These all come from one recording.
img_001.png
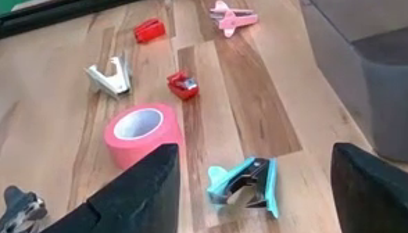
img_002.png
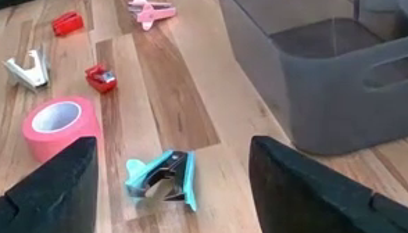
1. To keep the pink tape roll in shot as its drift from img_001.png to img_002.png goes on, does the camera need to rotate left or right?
left
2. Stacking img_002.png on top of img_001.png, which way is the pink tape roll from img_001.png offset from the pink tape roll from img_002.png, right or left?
right
